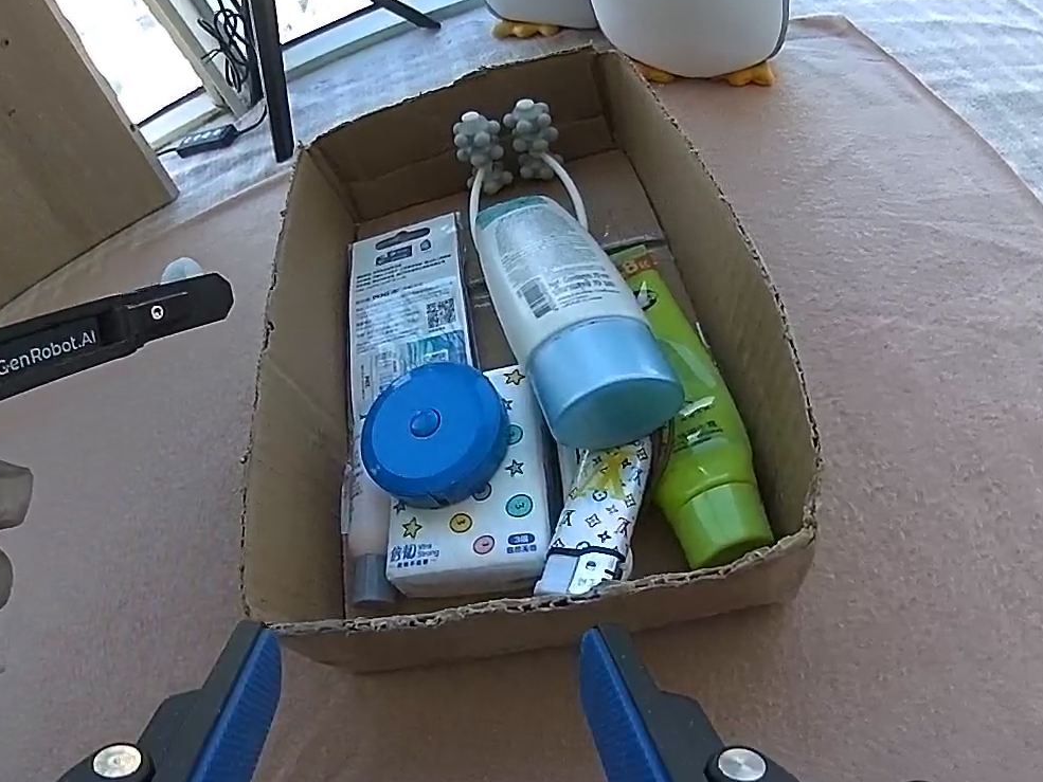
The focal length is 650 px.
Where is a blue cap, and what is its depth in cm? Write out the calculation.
Pixel: (432, 441)
Edge pixels: (376, 482), (494, 389)
Span in the image = √((494 - 376)² + (482 - 389)²) = 150 px
Real span ≈ 4.8 cm
Depth = focal length · real span / span in the image = 650 · 4.8 / 150 = 20.8 cm
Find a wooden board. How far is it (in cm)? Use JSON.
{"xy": [38, 169], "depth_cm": 44.7}
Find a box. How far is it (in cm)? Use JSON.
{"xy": [384, 169], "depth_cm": 32.4}
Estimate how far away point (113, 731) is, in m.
0.260
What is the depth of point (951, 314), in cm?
20.1
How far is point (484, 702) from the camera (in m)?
0.210
